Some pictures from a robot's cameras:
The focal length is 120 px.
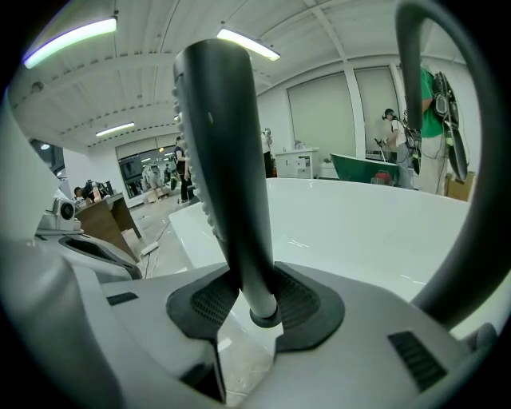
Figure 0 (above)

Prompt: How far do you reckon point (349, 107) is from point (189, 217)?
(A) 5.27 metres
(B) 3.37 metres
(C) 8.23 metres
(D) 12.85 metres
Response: B

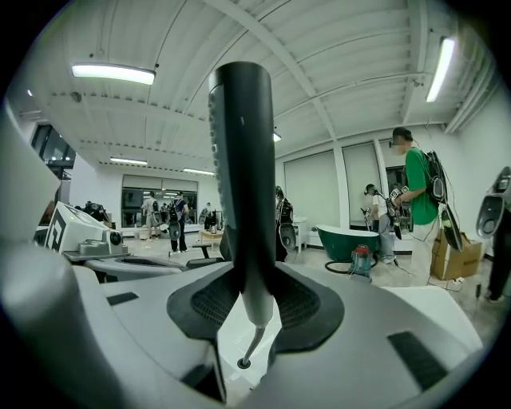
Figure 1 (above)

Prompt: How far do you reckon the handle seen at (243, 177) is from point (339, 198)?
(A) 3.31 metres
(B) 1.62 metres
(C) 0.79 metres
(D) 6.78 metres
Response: A

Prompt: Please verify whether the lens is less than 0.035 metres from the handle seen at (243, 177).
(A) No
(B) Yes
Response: A

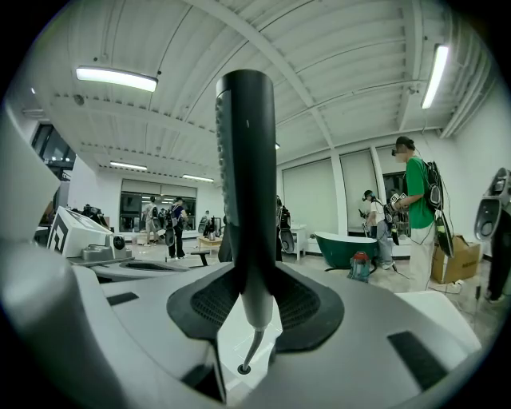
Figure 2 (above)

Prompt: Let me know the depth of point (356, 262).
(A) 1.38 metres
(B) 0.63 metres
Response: A

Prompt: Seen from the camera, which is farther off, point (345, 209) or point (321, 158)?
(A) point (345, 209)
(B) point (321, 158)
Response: B

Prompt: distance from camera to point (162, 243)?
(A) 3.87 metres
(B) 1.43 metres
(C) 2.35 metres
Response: A

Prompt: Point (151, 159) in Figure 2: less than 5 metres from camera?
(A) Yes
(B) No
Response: A

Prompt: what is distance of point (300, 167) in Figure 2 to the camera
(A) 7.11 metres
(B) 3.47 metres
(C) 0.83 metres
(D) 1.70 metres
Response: B

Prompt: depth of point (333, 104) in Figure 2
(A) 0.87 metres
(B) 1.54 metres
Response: B

